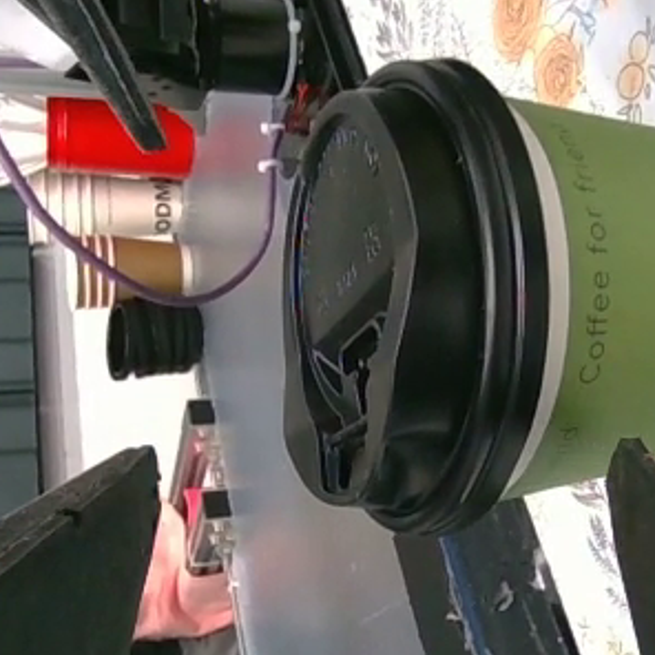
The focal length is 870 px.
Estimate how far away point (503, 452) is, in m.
0.144
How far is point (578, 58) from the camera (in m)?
0.293
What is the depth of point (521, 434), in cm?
14.4
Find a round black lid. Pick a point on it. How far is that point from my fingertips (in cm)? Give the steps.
Where the fingertips would meet: at (384, 467), depth ≈ 14.9 cm
Round black lid: at (414, 268), depth ≈ 13.3 cm
Ahead = object depth − fingertip depth = 13.3 − 14.9 = -1.6 cm
Right of the fingertips ≈ 0.5 cm
Down from the fingertips ≈ -3.2 cm
Straight-line distance = √(ahead² + right² + down²) = √((-1.6)² + 0.5² + (-3.2)²) = 3.6 cm
